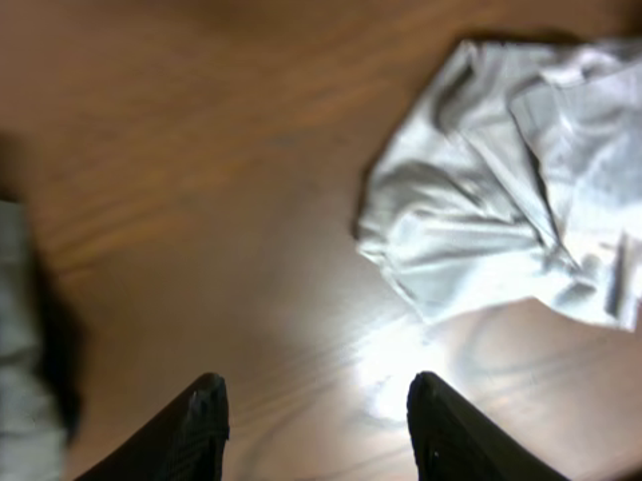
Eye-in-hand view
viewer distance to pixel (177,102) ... 0.31 m
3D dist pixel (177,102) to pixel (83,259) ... 0.14 m
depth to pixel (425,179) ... 0.32 m
